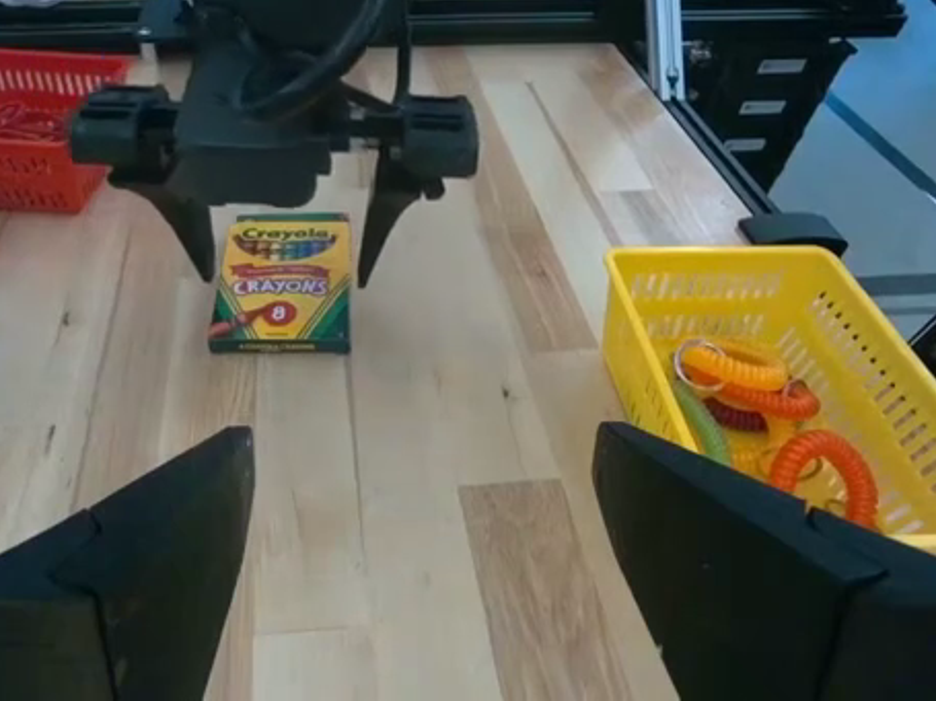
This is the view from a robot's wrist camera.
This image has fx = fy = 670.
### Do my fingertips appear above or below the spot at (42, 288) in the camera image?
Below.

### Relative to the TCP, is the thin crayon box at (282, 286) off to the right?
No.

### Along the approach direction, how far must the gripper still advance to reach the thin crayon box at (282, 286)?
10.0 in.

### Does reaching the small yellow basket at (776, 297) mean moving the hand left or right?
Right.

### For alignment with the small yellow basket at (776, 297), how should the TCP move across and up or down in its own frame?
Right 7.4 in, down 1.5 in.

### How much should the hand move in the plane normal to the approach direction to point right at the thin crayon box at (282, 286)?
Left 2.4 in, down 1.7 in.

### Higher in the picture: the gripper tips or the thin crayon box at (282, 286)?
The thin crayon box at (282, 286).

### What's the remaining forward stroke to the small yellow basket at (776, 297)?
8.6 in.

